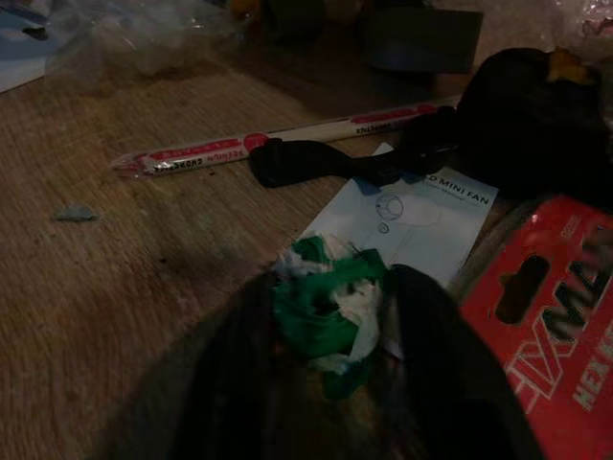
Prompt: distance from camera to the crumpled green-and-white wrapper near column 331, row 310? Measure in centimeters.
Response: Around 9.3 centimeters

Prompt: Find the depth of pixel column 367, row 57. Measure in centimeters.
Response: Around 20.9 centimeters

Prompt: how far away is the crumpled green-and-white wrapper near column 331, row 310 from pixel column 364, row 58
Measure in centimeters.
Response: Around 16.8 centimeters

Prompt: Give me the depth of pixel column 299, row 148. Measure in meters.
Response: Around 0.155 meters

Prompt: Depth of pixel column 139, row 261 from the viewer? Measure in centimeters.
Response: Around 12.2 centimeters

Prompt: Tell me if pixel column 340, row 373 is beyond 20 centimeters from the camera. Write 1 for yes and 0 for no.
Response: 0

